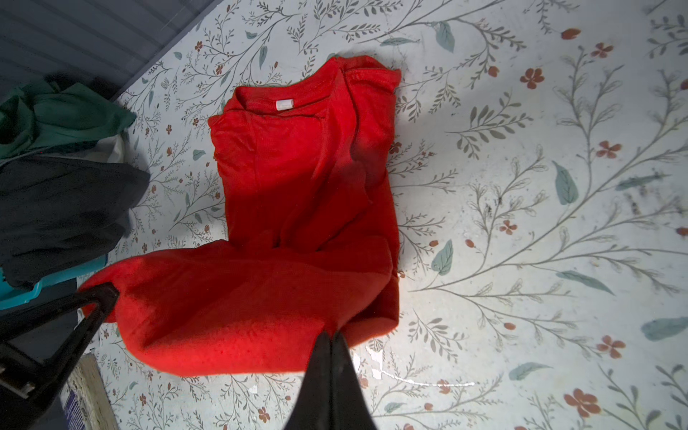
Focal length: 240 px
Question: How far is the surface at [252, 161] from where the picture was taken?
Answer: It's 32.9 centimeters away.

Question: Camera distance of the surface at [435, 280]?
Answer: 23.5 centimeters from the camera.

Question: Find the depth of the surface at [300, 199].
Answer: Looks like 29.2 centimeters.

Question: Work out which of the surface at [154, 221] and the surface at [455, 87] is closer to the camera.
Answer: The closer one is the surface at [455, 87].

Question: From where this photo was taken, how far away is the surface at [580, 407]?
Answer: Close to 18.6 centimeters.

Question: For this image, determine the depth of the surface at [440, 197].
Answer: It's about 23.8 centimeters away.

